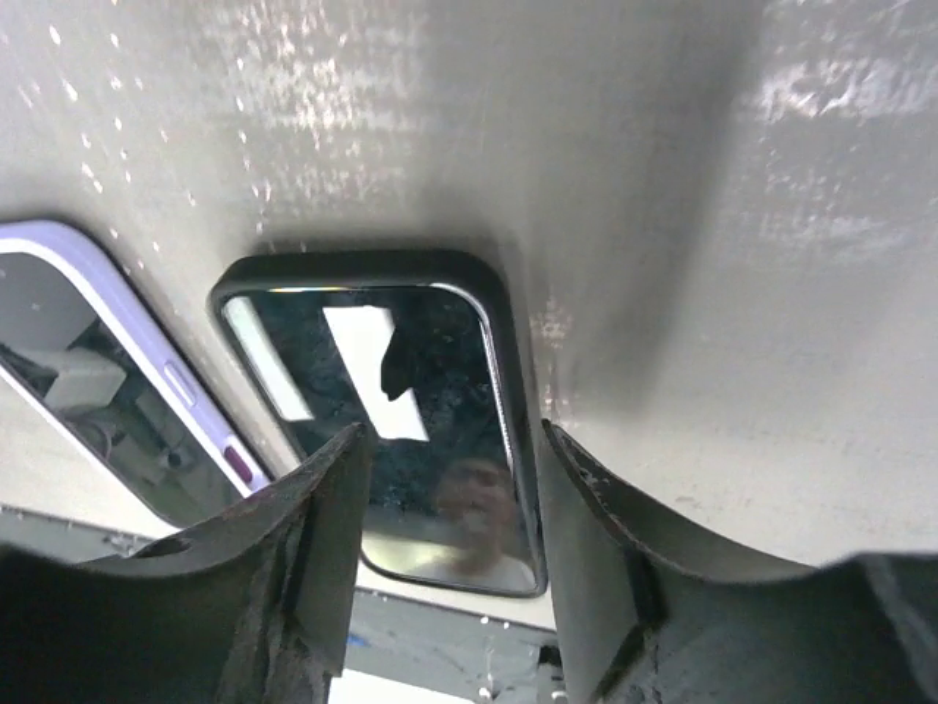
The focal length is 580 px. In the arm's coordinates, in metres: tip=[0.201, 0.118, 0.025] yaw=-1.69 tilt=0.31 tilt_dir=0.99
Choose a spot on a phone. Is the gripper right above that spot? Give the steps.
Phone: pixel (85, 352)
Where the gripper would land: (458, 424)
Error right in the picture: about -0.121 m
Error up in the picture: about -0.005 m, after correcting for the viewing angle (in raw pixels, the point is above the landing spot)
Picture right, in the arm's axes = (cos(yaw), sin(yaw)) = (cos(-1.69), sin(-1.69)) = (-0.119, -0.993)
Picture up, in the arm's axes = (-sin(yaw), cos(yaw)) = (0.993, -0.119)
Move = error right * picture right + error up * picture up = -0.121 * (-0.119, -0.993) + (-0.005) * (0.993, -0.119) = (0.009, 0.121) m
Goal = tip + move = (0.201, 0.118) + (0.009, 0.121) = (0.210, 0.239) m
Distance to move = sqrt(0.009^2 + 0.121^2) = 0.121 m
Lined up (within 0.02 m)? 0.121 >= 0.02, so no
